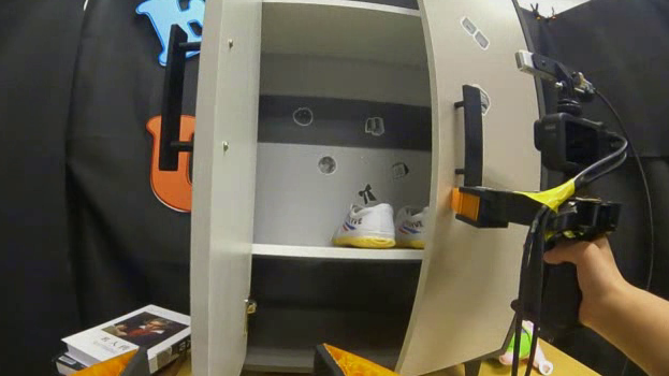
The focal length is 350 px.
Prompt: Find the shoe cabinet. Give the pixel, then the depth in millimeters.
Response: (x=339, y=61), 738 millimeters

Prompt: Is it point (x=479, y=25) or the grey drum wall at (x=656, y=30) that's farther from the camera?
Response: not in this picture

